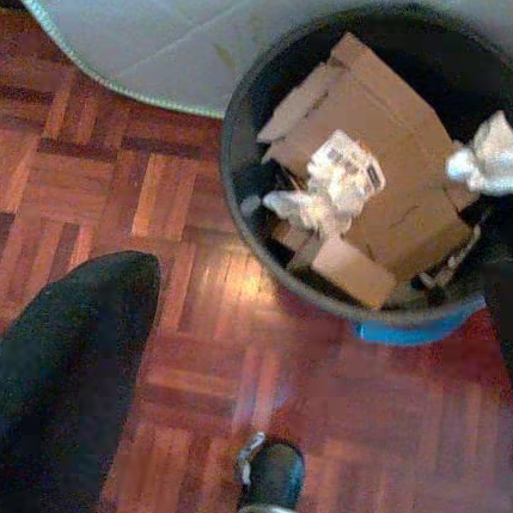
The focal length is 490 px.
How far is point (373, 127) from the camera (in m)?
0.508
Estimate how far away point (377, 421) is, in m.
0.637
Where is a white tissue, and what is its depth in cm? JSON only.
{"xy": [498, 165], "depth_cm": 43.3}
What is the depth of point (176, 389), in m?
0.647
